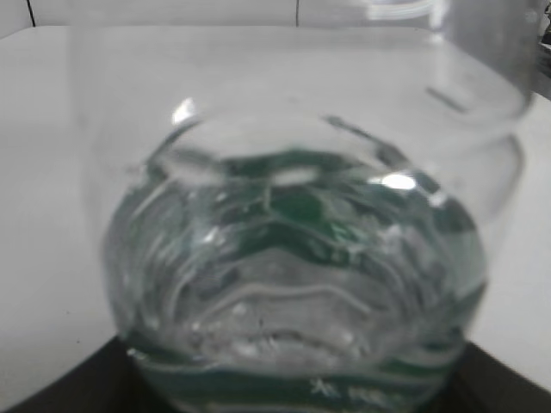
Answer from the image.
What is the direct line distance between point (193, 19) and point (70, 260) in cm? Answer: approx. 57.0 cm
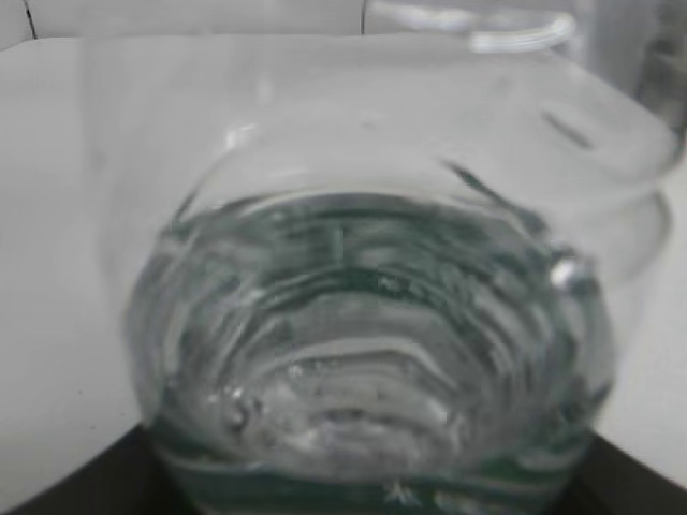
What is the direct line distance between point (321, 20) and point (652, 357) in cm? Answer: approx. 61.8 cm
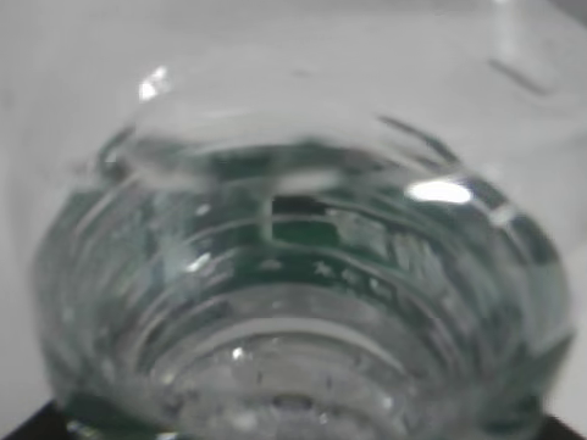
What is the direct line distance between point (37, 402) and point (3, 155) in cm? Answer: approx. 15.8 cm
